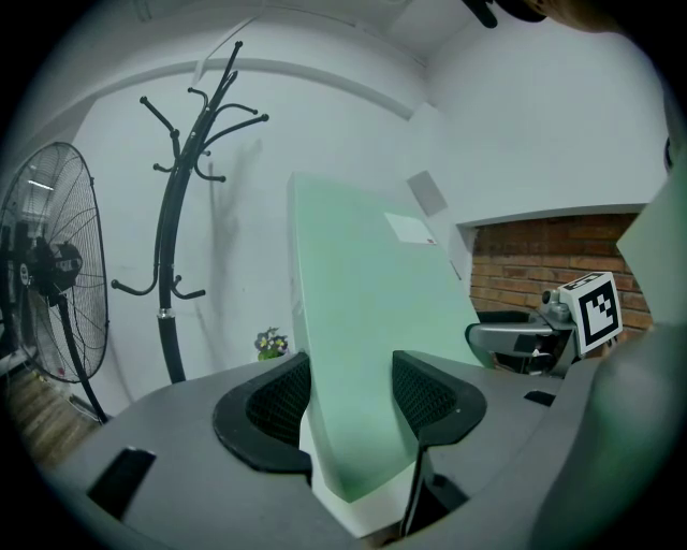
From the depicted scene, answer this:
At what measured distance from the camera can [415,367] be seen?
2.77 inches

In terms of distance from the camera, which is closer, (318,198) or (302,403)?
(302,403)

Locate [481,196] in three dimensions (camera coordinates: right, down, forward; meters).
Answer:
(0.611, -0.359, 0.577)

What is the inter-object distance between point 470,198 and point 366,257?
835 millimetres

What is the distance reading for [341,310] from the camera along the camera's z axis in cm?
10.5

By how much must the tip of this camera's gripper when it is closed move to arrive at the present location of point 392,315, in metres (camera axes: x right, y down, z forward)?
(0.025, -0.023, 0.006)

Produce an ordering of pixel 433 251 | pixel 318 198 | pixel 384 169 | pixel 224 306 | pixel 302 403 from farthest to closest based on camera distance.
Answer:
pixel 384 169 → pixel 224 306 → pixel 433 251 → pixel 318 198 → pixel 302 403

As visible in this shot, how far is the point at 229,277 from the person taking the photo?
0.510 meters

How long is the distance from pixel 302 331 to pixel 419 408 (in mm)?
79

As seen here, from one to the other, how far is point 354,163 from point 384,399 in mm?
824

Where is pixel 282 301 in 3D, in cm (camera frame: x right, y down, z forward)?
(-24.7, 10.3, 58.6)

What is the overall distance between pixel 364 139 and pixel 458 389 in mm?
957

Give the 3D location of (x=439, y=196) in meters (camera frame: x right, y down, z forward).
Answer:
(0.452, -0.387, 0.695)

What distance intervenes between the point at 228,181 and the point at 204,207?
133 mm

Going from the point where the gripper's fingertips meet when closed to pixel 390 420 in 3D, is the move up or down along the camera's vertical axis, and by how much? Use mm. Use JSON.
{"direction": "down", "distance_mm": 39}

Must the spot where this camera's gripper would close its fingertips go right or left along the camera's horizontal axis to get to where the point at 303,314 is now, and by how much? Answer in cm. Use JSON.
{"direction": "left", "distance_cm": 3.6}

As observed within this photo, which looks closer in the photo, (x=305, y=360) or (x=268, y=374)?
(x=268, y=374)

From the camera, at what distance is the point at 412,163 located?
0.779 metres

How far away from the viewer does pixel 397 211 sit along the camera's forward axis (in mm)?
187

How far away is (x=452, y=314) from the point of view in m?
0.138

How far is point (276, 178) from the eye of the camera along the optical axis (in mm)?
547

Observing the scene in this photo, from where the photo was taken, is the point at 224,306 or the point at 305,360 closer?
the point at 305,360

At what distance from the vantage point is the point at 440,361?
7.2cm

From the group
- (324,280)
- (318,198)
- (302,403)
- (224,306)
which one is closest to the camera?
(302,403)

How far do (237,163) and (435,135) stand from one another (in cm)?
97.8

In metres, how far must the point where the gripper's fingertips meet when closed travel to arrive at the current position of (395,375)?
0.031

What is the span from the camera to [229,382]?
1.98 inches
